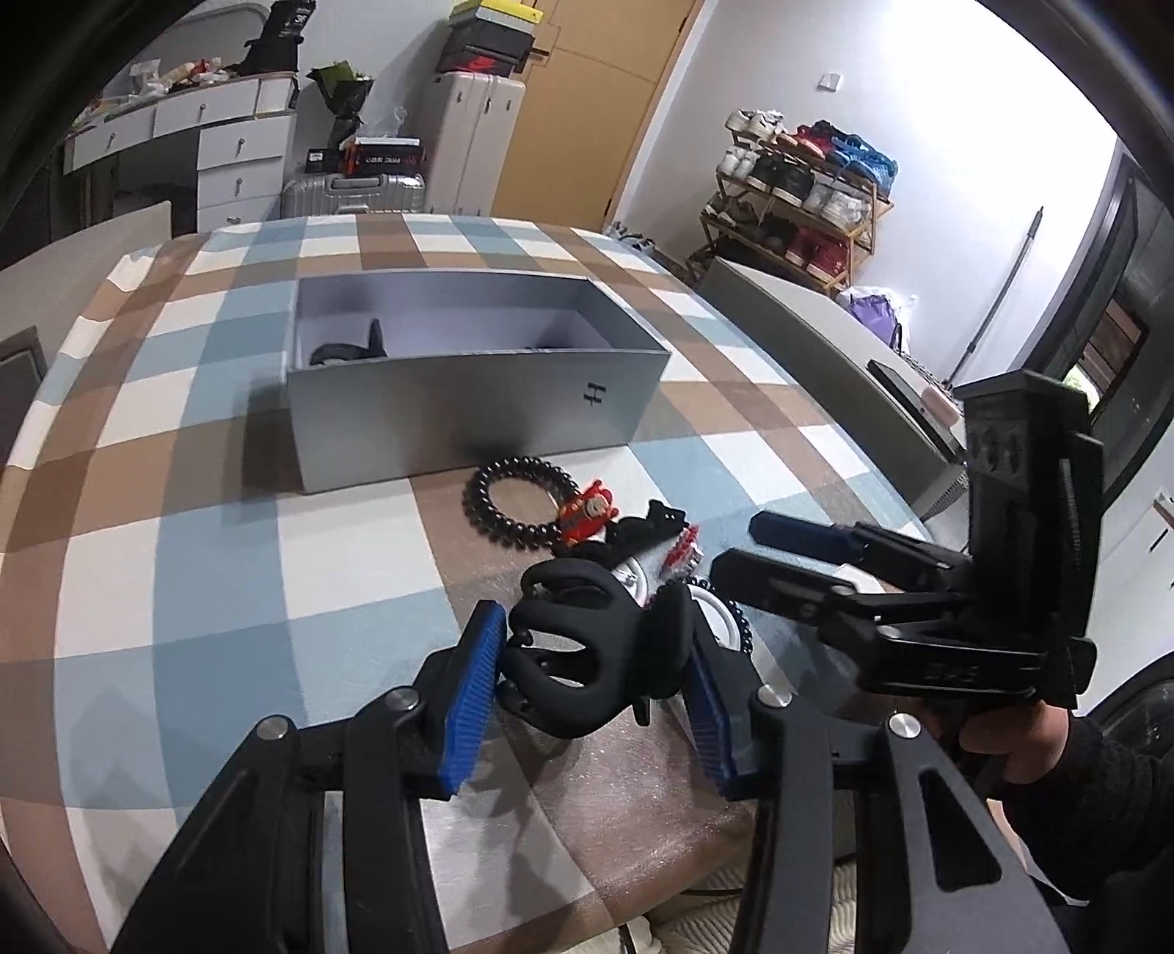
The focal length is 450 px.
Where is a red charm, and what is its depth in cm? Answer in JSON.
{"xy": [585, 514], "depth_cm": 19.0}
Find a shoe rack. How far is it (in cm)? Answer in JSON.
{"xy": [862, 240], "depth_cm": 117.1}
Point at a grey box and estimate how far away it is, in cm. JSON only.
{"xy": [495, 365], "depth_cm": 17.5}
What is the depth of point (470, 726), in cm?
7.8
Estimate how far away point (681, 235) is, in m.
1.971
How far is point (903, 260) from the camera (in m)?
1.123
